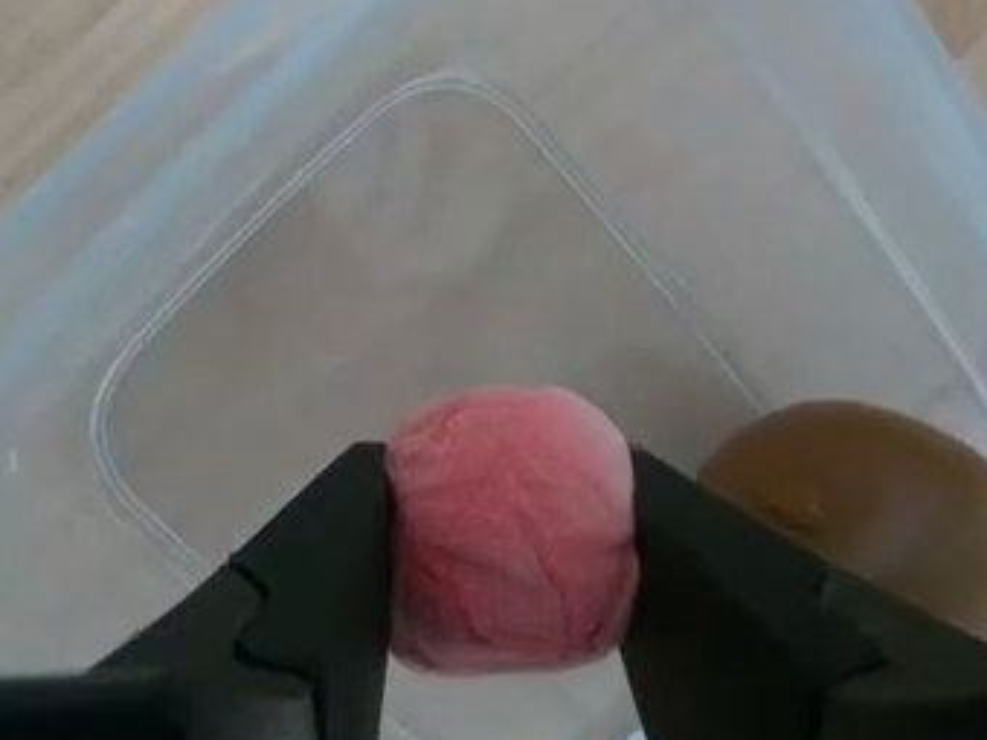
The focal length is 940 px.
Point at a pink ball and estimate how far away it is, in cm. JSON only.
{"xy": [512, 457], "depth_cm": 9.1}
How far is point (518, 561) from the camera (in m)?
0.089
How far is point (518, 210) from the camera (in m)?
0.144
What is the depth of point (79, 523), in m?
0.131
